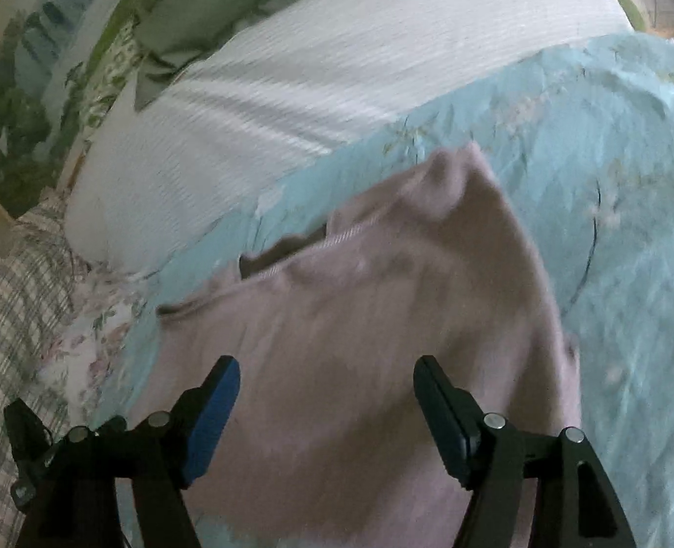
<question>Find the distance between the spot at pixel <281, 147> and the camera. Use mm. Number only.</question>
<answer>445</answer>
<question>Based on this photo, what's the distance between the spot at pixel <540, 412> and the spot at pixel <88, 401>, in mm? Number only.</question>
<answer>821</answer>
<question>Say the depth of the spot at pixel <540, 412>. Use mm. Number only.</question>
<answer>89</answer>
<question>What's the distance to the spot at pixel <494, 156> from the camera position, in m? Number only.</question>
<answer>0.232</answer>
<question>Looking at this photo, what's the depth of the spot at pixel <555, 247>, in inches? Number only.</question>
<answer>6.2</answer>
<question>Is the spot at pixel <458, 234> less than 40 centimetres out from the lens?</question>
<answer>Yep</answer>
